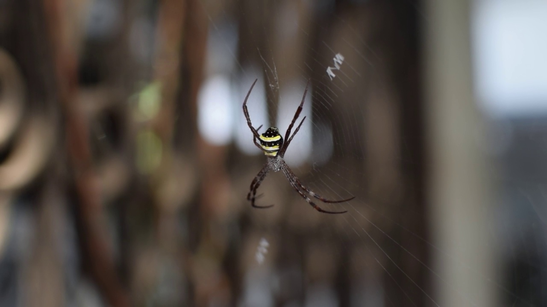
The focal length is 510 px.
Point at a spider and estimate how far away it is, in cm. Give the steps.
Position in the image: (277, 159)
Endpoints: (250, 85), (319, 211)
Apparent size = √((319 - 250)² + (211 - 85)²) = 144 px
Real size ≈ 3.9 cm
Depth = focal length · real size / apparent size = 510 · 3.9 / 144 = 13.8 cm
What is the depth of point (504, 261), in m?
0.212
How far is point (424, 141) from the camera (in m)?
0.208
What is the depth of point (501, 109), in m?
0.212
